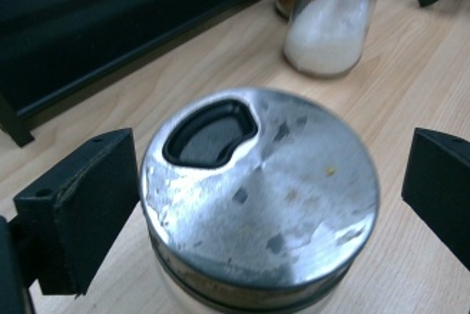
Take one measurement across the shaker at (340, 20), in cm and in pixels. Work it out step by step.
Physical size ≈ 5.9 cm
Edges: (294, 8), (367, 28)
Size in the image = √((367 − 294)² + (28 − 8)²) = 76 px
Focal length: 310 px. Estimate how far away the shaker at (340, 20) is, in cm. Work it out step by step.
Depth = focal length × physical size ÷ size in the image = 310 × 5.9 ÷ 76 = 24.1 cm
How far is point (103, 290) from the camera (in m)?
0.14
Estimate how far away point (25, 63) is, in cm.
23.1
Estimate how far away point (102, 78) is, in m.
0.23
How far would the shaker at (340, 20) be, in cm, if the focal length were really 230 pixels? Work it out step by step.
Depth = focal length × physical size ÷ size in the image = 230 × 5.9 ÷ 76 = 17.9 cm
